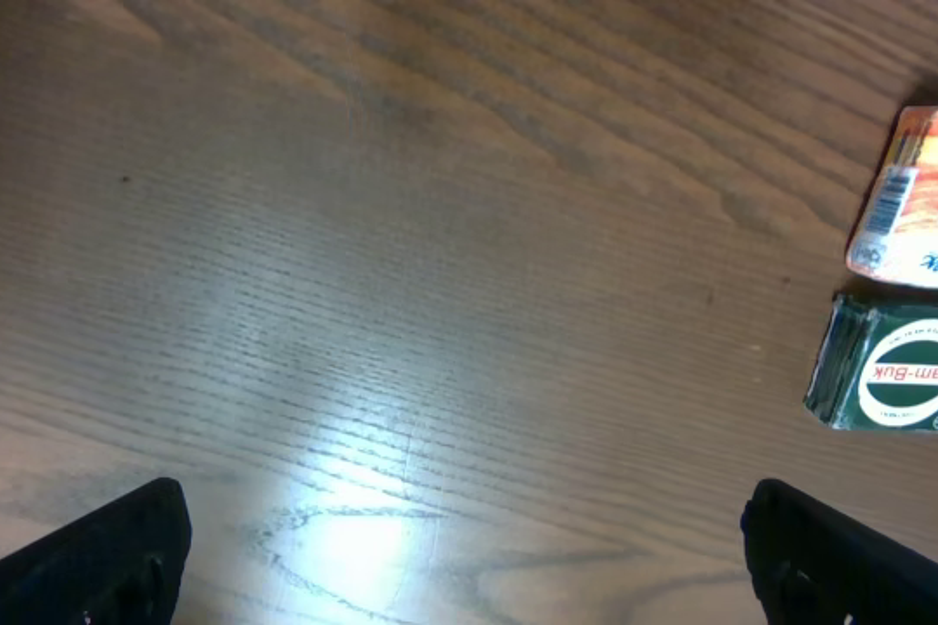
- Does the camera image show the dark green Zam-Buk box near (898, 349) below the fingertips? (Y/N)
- N.
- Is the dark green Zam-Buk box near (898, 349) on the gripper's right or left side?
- Right.
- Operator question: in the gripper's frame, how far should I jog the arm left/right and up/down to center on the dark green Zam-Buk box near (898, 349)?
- Right: 0.202 meters, down: 0.056 meters.
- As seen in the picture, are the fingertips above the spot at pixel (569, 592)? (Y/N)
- Y.
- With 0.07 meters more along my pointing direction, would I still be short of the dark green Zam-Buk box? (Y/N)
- Y.
